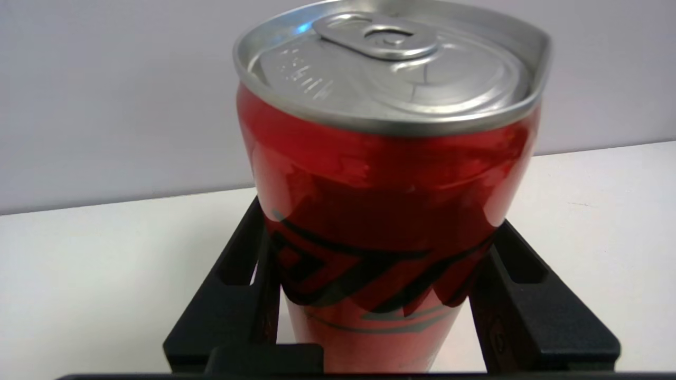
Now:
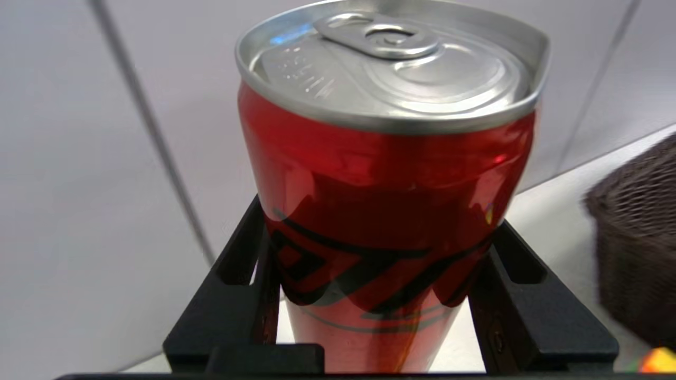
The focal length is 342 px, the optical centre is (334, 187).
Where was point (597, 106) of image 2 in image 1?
out of view
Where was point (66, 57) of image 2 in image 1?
out of view
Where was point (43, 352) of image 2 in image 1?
[213, 128]
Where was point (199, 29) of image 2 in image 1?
out of view
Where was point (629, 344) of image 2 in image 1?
out of view
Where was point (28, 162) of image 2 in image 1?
out of view
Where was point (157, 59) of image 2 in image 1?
out of view
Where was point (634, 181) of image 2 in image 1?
out of view
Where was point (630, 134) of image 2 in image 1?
out of view
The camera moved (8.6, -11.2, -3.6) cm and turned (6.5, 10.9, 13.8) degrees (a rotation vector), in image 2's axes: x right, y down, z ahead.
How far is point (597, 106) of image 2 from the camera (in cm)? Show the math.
Same point in image 1: out of view, so can't triangulate
Depth by eye ≈ 40.7 cm
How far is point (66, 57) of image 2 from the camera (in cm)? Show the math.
Same point in image 1: out of view, so can't triangulate
Depth by eye ≈ 17.0 cm
